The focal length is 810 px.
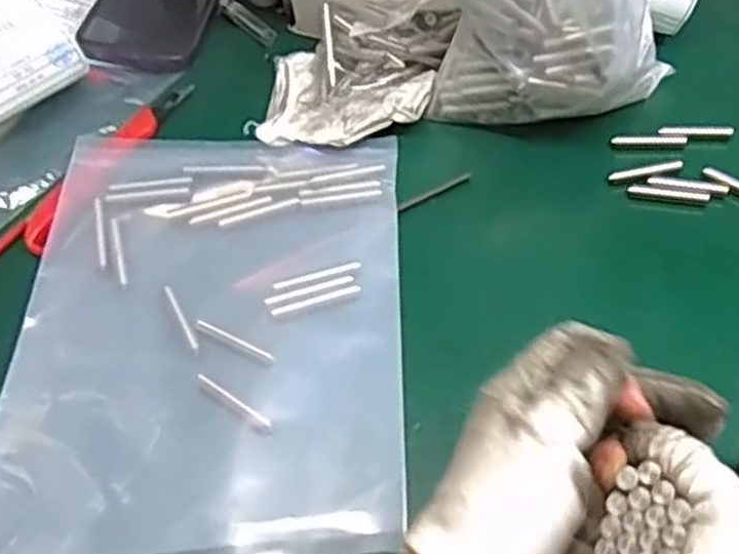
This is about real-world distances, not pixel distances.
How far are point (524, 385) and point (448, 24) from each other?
341mm

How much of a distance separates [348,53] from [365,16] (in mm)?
29

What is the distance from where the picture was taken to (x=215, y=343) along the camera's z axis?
0.440 m

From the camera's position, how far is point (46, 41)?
0.540 meters

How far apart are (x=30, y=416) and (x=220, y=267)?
0.387 ft

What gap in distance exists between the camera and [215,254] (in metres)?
0.479

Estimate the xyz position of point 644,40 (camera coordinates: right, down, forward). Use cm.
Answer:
(17.1, -14.8, 48.4)

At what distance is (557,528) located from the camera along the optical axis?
0.901 feet

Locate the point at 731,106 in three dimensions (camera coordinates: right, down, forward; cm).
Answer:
(25.3, -12.0, 53.5)

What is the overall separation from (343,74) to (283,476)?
0.294 m

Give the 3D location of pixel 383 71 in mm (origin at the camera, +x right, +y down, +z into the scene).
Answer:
(10, -142, 559)

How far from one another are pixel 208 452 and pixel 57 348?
103 mm

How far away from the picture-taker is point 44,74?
0.546 m

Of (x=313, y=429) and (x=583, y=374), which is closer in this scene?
(x=583, y=374)

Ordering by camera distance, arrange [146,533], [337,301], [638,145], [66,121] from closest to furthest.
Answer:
[146,533], [337,301], [638,145], [66,121]

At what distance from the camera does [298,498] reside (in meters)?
0.379

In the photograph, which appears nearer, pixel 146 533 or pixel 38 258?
pixel 146 533

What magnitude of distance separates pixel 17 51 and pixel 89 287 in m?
0.171

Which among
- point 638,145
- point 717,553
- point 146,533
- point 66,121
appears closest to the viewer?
point 717,553

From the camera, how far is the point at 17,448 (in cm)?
41.0

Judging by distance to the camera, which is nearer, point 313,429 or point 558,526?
point 558,526

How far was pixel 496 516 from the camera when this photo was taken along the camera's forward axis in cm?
27.5

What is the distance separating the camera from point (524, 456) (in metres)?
0.277
